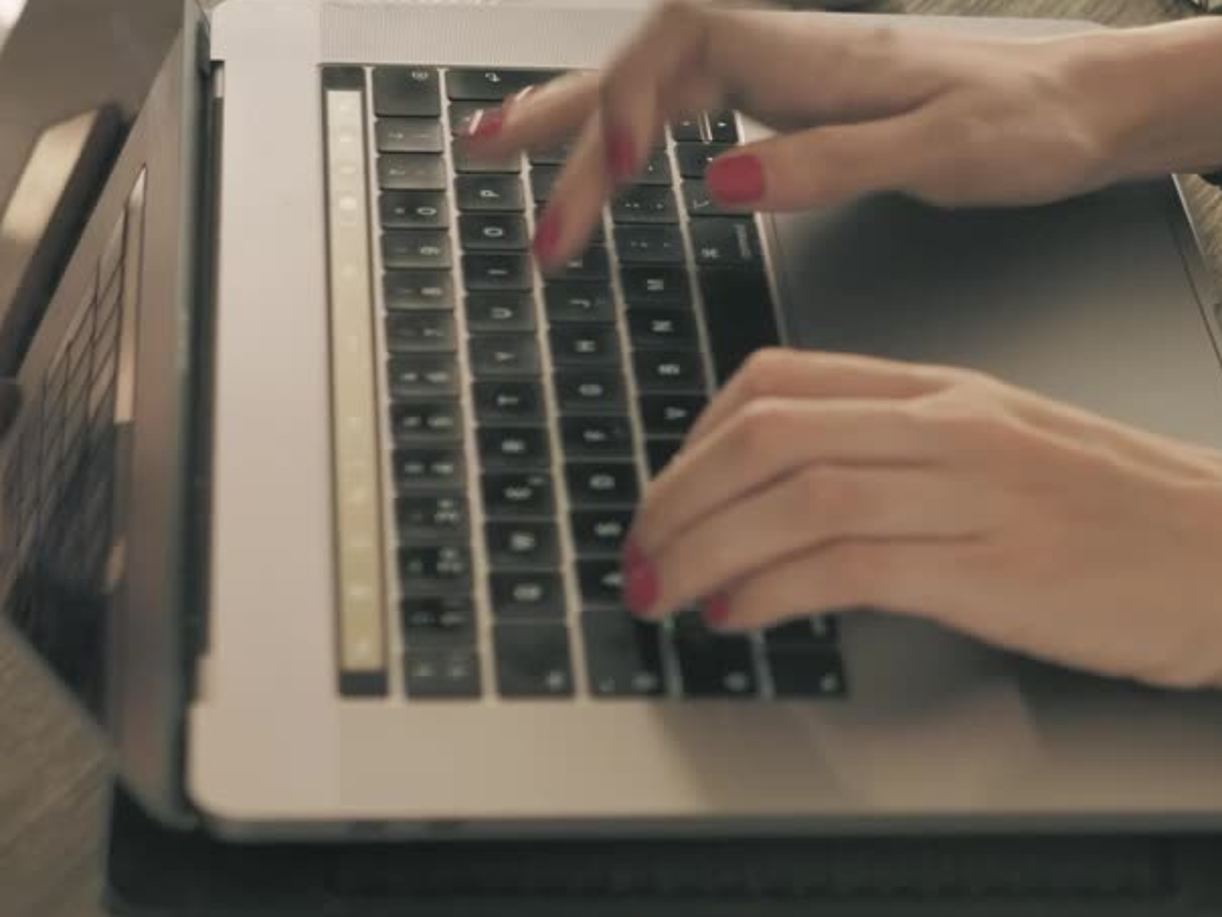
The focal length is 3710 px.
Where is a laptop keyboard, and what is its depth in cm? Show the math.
Location: (527, 403)
Endpoints: (466, 71), (579, 695)
Apparent span = √((579 − 466)² + (695 − 71)²) = 634 px
Actual span ≈ 14.0 cm
Distance = focal length × actual span / apparent span = 3710 × 14.0 / 634 = 81.9 cm
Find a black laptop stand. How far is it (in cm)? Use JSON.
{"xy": [747, 883], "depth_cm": 74.6}
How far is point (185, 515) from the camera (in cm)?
78.5
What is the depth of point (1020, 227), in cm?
90.0
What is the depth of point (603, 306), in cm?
85.1
